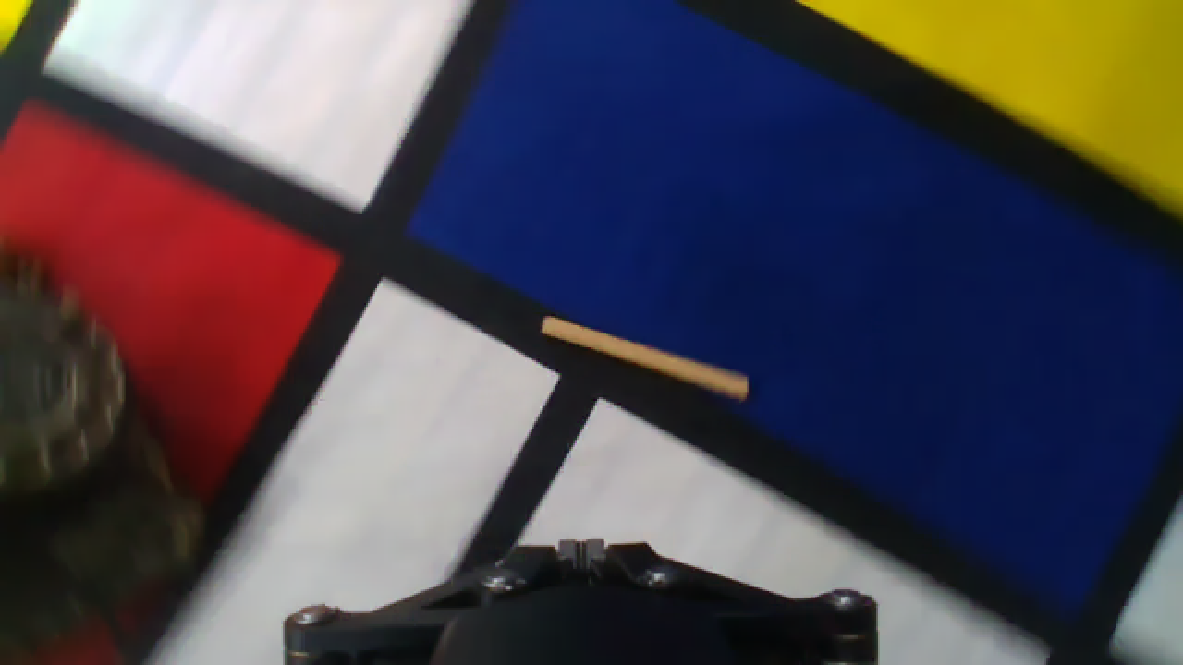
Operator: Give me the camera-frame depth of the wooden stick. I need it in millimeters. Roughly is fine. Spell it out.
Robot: Three hundred ninety-seven millimetres.
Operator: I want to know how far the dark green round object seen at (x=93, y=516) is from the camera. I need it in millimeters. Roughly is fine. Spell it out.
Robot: Three hundred forty-three millimetres.
